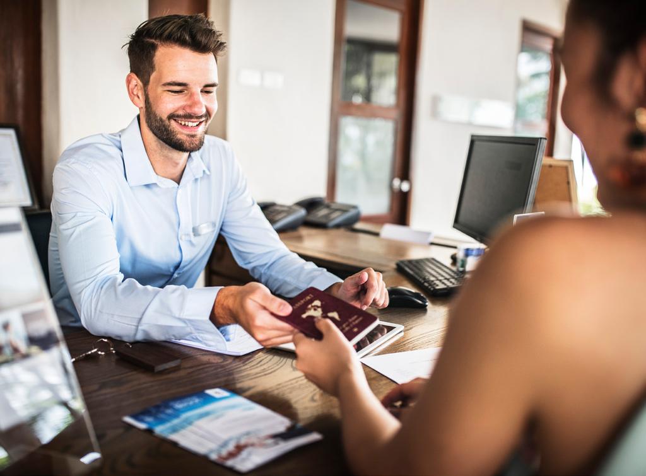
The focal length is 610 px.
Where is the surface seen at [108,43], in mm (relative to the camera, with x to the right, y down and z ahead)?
(-1040, -944, 2975)

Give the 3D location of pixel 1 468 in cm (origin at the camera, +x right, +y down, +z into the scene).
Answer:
(-44, 32, 84)

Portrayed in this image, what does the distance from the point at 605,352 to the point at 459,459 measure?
0.21 metres

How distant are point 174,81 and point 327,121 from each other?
2176 millimetres

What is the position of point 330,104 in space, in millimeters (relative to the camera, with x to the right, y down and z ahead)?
(53, -903, 4168)

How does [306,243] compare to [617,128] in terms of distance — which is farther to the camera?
[306,243]

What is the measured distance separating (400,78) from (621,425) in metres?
4.28

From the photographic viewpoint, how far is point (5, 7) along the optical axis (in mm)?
2805

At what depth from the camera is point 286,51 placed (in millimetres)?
3709

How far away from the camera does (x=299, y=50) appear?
3.79 meters

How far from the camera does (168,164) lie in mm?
1991

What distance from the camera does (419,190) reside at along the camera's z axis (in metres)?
4.95

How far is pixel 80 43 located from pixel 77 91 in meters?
0.22

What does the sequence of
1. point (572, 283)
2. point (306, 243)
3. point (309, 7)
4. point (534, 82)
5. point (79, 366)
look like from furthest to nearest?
point (534, 82) > point (309, 7) > point (306, 243) > point (79, 366) > point (572, 283)

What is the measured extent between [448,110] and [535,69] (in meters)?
1.86

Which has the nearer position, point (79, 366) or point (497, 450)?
point (497, 450)

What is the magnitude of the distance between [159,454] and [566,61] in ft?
2.52

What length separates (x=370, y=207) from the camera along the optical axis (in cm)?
468

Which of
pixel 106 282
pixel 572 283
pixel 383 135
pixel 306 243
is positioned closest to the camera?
pixel 572 283

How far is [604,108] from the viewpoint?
0.73 m

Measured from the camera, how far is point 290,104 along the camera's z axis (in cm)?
380

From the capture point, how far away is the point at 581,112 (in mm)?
757

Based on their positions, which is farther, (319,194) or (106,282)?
(319,194)
